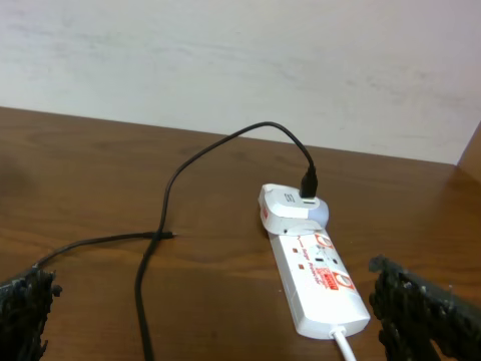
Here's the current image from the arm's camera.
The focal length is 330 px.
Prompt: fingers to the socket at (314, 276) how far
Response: Around 22.7 centimetres

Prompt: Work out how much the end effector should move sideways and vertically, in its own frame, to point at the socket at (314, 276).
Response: Right 9.7 centimetres; down 13.0 centimetres

